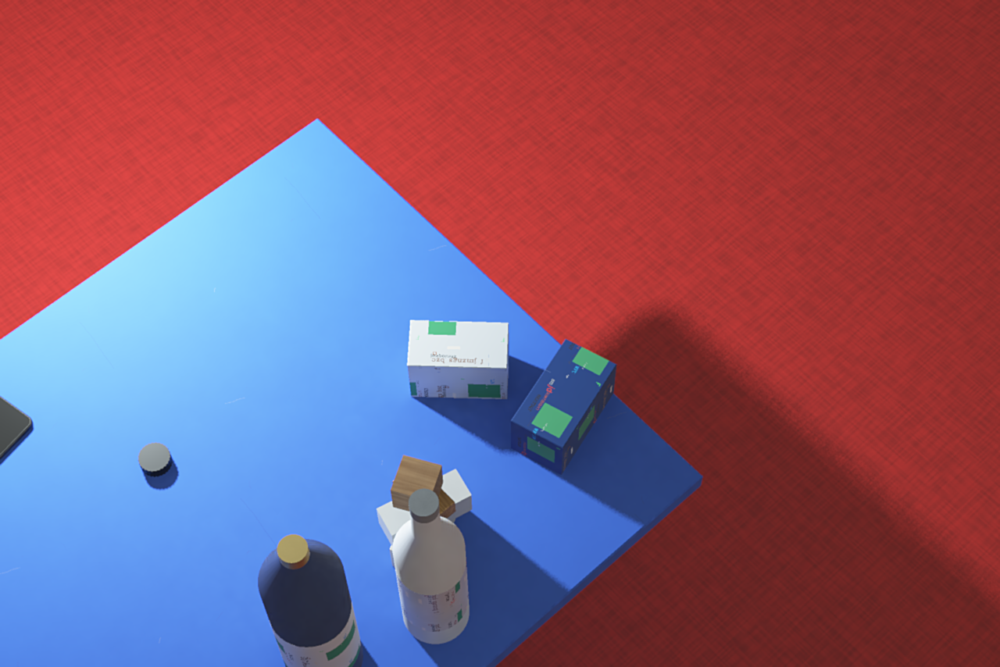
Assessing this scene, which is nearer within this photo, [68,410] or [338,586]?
[338,586]

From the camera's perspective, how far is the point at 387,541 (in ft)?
6.398

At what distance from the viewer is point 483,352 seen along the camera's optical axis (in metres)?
1.987

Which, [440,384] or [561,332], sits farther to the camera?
[561,332]

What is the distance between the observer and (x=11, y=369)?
2.070 metres

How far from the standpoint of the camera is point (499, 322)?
2.007 metres

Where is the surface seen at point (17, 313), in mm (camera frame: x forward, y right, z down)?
(2831, -818, -34)

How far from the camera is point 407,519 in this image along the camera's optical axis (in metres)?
1.867

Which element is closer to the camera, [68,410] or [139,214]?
[68,410]

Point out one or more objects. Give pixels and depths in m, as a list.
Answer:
- block (415, 479): 1.813 m

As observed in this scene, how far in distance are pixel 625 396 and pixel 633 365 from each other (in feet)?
0.194

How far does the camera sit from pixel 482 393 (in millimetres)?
2032

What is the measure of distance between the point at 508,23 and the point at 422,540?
1.662 meters

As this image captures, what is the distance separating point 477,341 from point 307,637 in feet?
1.487

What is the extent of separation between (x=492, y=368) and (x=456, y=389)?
0.071m

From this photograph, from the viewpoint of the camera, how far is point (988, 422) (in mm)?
2712

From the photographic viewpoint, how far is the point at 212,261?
2148mm

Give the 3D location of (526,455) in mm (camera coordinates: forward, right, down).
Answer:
(2002, 31, 147)
